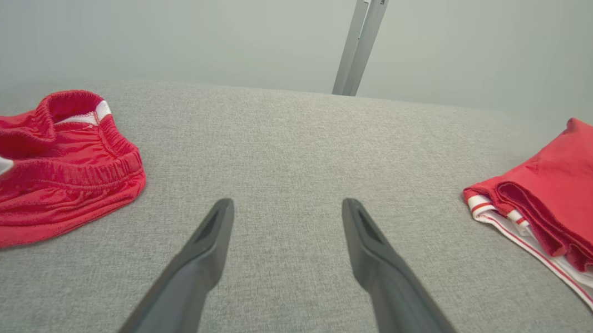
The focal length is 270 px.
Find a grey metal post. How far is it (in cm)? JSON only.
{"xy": [360, 44], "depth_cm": 66.7}
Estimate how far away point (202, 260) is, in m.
0.076
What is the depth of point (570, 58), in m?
0.752
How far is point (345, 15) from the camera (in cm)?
61.7
